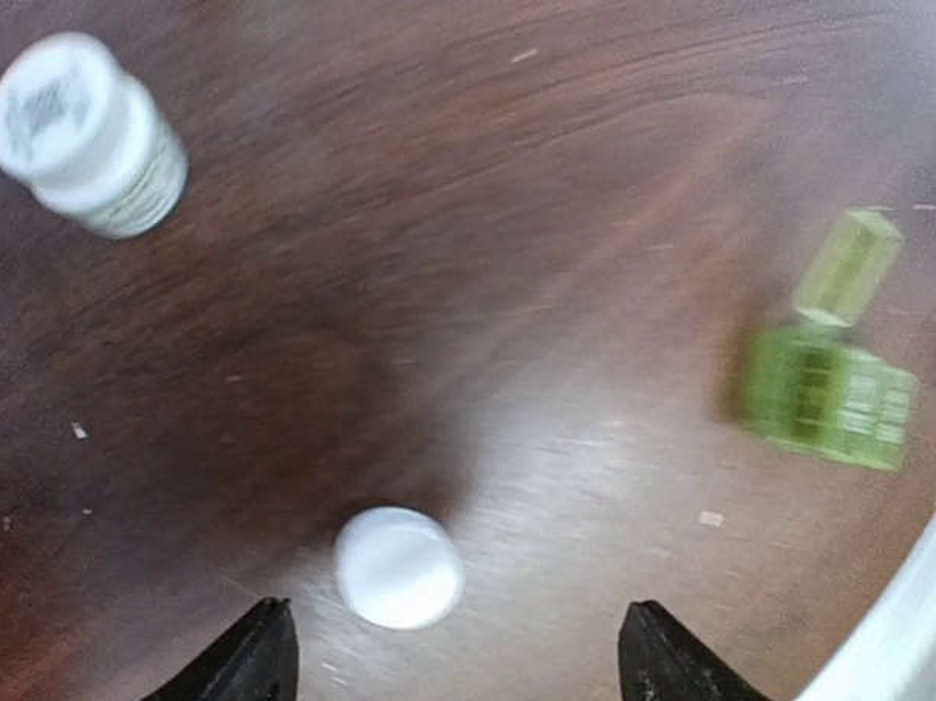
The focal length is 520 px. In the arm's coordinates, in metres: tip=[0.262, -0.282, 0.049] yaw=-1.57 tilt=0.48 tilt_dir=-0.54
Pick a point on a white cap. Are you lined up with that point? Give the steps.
White cap: pixel (401, 577)
Spot straight below the gripper: (429, 574)
Offset right in the image: about -0.007 m
Offset up in the image: about 0.000 m
Image right, in the arm's axes = (cos(yaw), sin(yaw)) = (cos(-1.57), sin(-1.57)) = (0.001, -1.000)
Image up, in the arm's axes = (-sin(yaw), cos(yaw)) = (1.000, 0.001)
Move = offset right * image right + offset up * image up = -0.007 * (0.001, -1.000) + 0.000 * (1.000, 0.001) = (0.000, 0.007) m
New position = tip + move = (0.262, -0.282) + (0.000, 0.007) = (0.262, -0.275) m
Length of the move = sqrt(0.000^2 + 0.007^2) = 0.007 m
Lined up (within 0.02 m)? 0.007 < 0.02, so yes
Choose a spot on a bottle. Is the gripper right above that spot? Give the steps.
Bottle: pixel (78, 130)
Spot straight below the gripper: (429, 574)
Offset right in the image: about -0.067 m
Offset up in the image: about 0.091 m
Image right, in the arm's axes = (cos(yaw), sin(yaw)) = (cos(-1.57), sin(-1.57)) = (0.001, -1.000)
Image up, in the arm's axes = (-sin(yaw), cos(yaw)) = (1.000, 0.001)
Move = offset right * image right + offset up * image up = -0.067 * (0.001, -1.000) + 0.091 * (1.000, 0.001) = (0.091, 0.067) m
New position = tip + move = (0.262, -0.282) + (0.091, 0.067) = (0.353, -0.215) m
Length of the move = sqrt(0.091^2 + 0.067^2) = 0.113 m
Lined up (within 0.02 m)? 0.113 >= 0.02, so no
